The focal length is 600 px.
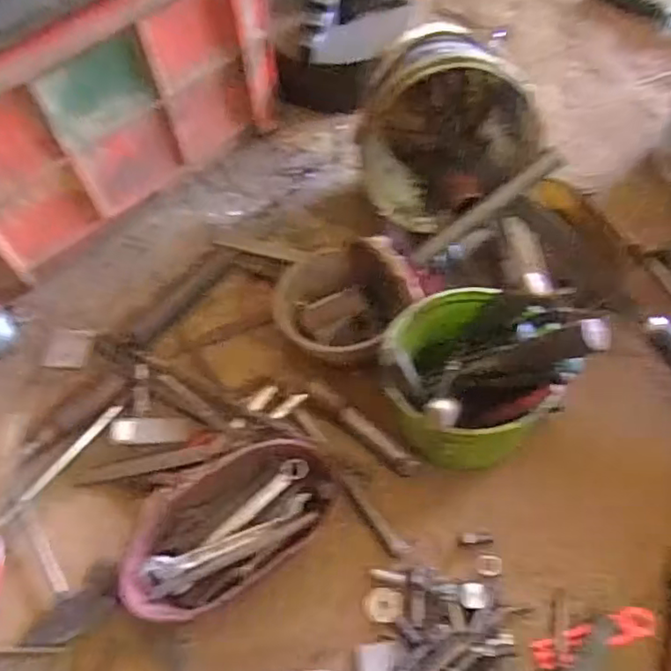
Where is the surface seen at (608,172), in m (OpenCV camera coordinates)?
(0.357, -0.213, 0.781)

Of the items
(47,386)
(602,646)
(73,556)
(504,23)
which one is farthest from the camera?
(504,23)

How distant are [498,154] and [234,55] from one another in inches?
13.93

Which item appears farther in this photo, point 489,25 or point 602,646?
point 489,25

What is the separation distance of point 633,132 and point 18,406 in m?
0.86

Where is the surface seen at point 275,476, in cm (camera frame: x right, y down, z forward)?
(-6.0, 14.1, 59.9)

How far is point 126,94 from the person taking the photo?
686 mm

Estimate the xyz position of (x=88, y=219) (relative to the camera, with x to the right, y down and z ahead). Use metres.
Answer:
(-0.311, -0.146, 0.754)

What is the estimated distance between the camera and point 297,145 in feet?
2.90

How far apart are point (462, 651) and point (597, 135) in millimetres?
695

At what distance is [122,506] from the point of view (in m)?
0.62

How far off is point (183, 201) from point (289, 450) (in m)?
0.40

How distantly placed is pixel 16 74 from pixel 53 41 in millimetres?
48

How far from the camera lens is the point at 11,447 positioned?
634 millimetres

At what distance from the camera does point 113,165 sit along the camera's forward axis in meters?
0.73

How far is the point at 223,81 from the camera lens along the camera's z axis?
76.9 cm

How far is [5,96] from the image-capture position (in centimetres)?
58.4

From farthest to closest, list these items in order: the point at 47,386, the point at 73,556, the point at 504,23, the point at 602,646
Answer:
the point at 504,23
the point at 47,386
the point at 73,556
the point at 602,646

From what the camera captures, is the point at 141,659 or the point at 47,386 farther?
the point at 47,386

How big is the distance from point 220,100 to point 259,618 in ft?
2.04

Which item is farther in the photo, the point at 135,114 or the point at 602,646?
the point at 135,114

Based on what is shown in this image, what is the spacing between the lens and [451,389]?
0.58m

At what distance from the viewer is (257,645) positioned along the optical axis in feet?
1.81
